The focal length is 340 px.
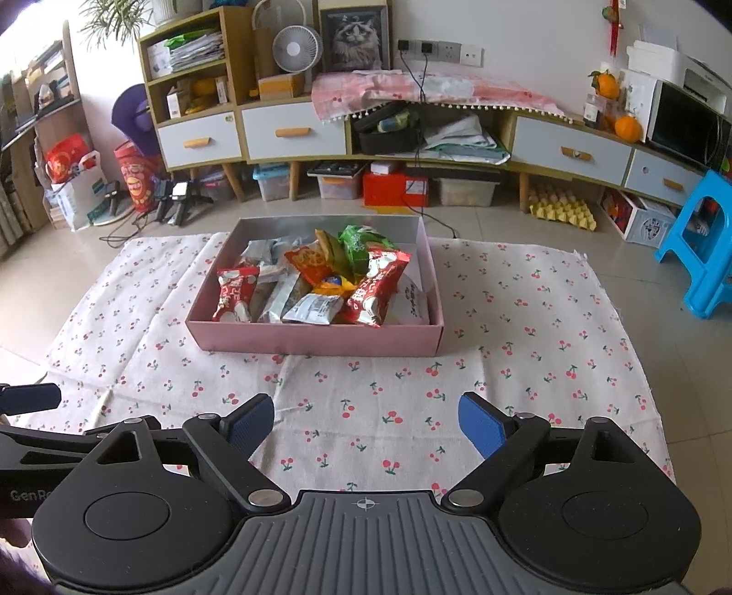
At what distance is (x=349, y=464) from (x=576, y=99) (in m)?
1.43

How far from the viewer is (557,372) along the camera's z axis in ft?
1.01

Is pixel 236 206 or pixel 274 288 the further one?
pixel 236 206

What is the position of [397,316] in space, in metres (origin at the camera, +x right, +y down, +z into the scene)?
(0.028, 0.001, 0.315)

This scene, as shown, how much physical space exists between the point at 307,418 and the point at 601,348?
0.32 meters

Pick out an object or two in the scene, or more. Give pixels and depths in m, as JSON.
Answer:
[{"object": "cherry-print cloth", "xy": [526, 321], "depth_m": 0.360}, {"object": "pink box", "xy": [320, 341], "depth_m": 0.316}]

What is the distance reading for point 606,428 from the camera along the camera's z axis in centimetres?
7.4

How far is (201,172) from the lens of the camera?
1198mm

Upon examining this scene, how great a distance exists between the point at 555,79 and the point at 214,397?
56.90 inches

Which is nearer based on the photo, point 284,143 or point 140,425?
point 140,425

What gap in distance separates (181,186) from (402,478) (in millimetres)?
1330

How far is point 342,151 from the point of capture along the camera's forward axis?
3.444ft

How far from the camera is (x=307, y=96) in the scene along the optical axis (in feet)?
3.07

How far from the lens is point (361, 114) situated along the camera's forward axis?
952mm

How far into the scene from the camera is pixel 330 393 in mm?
304

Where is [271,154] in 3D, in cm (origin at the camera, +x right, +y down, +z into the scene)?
(-33.9, -56.9, 107.5)

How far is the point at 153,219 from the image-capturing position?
1.24 m

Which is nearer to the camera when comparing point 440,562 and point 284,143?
point 440,562
